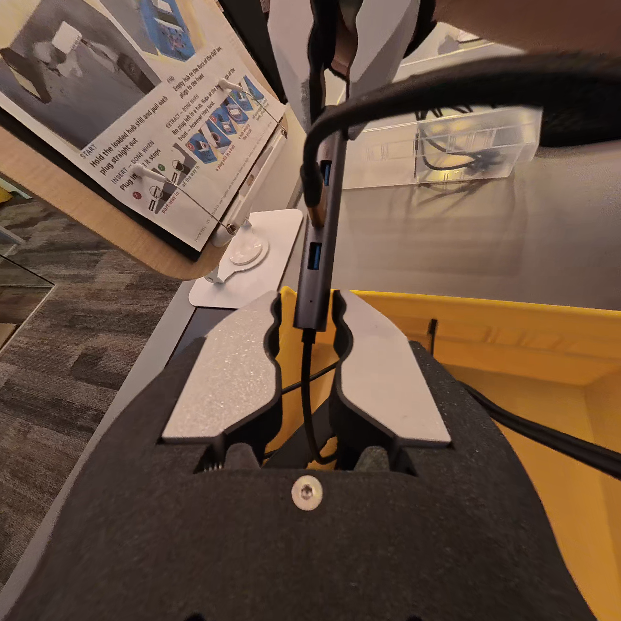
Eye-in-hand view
Compute the depth of the instruction board near (134, 134) in camera coordinates. I need it in cm. Roughly is fine. Write numbers in words. Answer: Twenty-three centimetres
Depth check: is the surface at (241, 335) in front of the surface at (53, 351) from the camera's point of view? True or false? Answer: True
Distance, the plug near (317, 208) to the instruction board near (134, 134)? I need it in cm. Roughly is fine. Write numbers in words. Answer: Twenty-three centimetres
